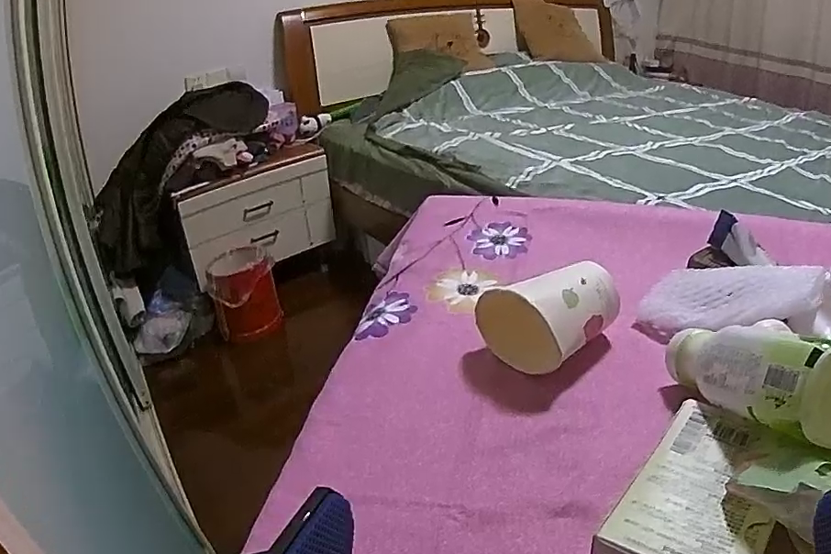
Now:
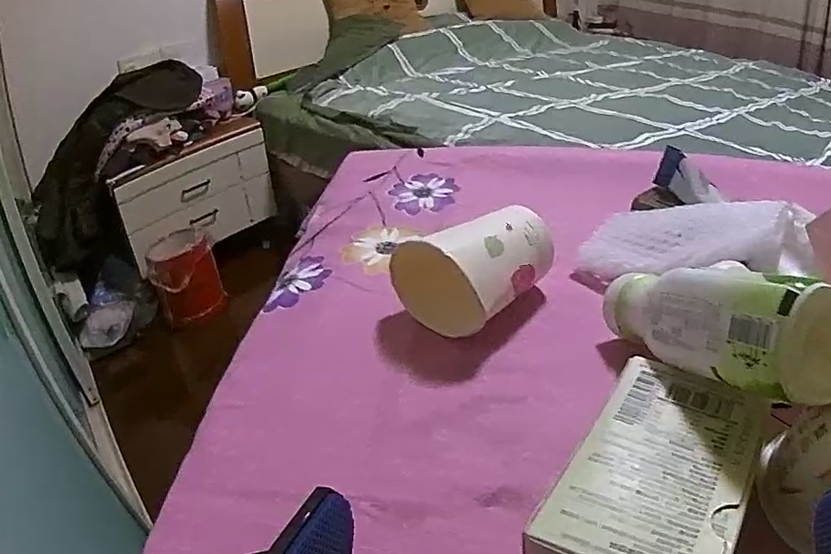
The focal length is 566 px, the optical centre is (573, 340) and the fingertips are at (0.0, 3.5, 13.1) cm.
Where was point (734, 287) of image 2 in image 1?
[773, 343]
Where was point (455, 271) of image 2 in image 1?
[538, 318]
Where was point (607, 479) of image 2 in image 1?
[662, 497]
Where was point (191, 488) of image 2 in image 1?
[298, 489]
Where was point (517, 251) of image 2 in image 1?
[590, 303]
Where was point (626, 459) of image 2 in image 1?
[679, 481]
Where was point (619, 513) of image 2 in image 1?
[671, 523]
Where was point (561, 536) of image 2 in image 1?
[625, 539]
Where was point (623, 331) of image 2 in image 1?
[681, 377]
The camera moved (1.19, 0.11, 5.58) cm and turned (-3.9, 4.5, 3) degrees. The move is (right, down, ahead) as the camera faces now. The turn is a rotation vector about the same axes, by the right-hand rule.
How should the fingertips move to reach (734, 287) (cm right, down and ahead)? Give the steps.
In image 1: (773, 343)
Lens distortion: too large to triangulate
Depth ≈ 23.7 cm
Right of the camera ≈ 6.9 cm
Down from the camera ≈ -2.3 cm
Offset = (right, down, depth) − fingertips = (6.9, -2.3, 23.7) − (0.0, 3.5, 13.1) = (6.9, -5.8, 10.6) cm
Between the fingers? no
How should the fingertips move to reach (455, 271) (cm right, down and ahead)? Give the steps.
In image 1: (538, 318)
Lens distortion: small
Without the rotation = (538, 318) rotated by (3.9, -4.5, -3) degrees = (491, 282)
Disparity in x = 491 − 455 = 36 px
Pixels from centre = 491 − 573 = -82 px
Depth = (focal length × move right − pixels from centre × move ahead) / disparity = (566 × 1.19 − (-82) × 5.58) / 36 = (673.54 − (-457.56)) / 36 = 1131.1 / 36 = 31.4 cm
Right of the camera ≈ -6.7 cm
Down from the camera ≈ -3.9 cm
Offset = (right, down, depth) − fingertips = (-6.7, -3.9, 31.4) − (0.0, 3.5, 13.1) = (-6.7, -7.4, 18.3) cm
Between the fingers? no
